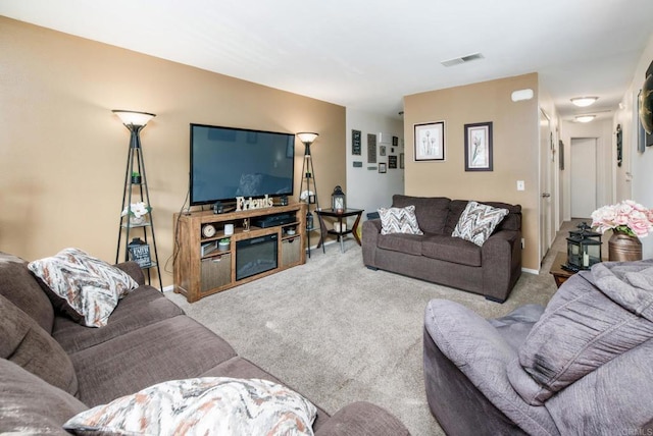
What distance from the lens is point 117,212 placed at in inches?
119

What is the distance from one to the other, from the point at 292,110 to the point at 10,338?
161 inches

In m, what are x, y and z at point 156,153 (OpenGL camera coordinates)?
(-1.74, 0.66, -3.25)

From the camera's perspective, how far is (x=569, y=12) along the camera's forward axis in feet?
7.83

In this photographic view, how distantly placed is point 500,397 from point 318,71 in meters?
3.52

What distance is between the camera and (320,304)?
3064mm

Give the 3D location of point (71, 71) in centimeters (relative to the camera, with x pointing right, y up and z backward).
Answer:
(-217, 125, -271)

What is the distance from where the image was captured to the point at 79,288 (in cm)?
176

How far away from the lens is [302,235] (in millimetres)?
4324

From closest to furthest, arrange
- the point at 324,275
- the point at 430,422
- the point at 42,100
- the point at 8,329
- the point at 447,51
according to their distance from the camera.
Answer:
1. the point at 8,329
2. the point at 430,422
3. the point at 42,100
4. the point at 447,51
5. the point at 324,275

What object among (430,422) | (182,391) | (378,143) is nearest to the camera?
(182,391)

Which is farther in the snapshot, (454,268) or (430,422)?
(454,268)

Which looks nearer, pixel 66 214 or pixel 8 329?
pixel 8 329

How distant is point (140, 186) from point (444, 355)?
3.11m

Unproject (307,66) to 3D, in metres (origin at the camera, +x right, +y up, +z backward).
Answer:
(-0.21, 1.66, -3.49)

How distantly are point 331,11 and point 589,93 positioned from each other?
4642mm

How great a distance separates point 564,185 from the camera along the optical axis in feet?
23.7

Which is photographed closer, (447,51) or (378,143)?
(447,51)

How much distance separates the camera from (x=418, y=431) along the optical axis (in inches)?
59.4

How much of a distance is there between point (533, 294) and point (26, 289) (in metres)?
3.95

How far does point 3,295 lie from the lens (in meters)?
1.37

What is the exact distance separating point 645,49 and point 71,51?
526cm

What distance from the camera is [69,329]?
1.65 m
